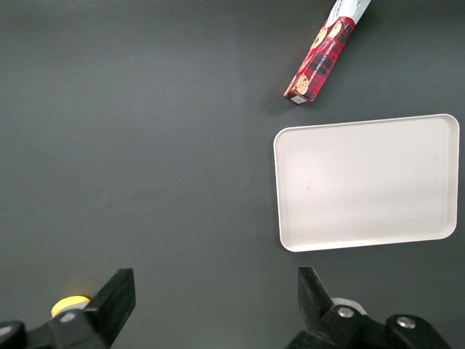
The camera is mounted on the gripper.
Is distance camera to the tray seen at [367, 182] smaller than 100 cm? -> Yes.
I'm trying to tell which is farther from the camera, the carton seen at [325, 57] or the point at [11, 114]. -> The point at [11, 114].
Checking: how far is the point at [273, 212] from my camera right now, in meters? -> 0.60 m.
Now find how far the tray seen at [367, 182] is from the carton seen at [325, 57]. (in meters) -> 0.27 m.
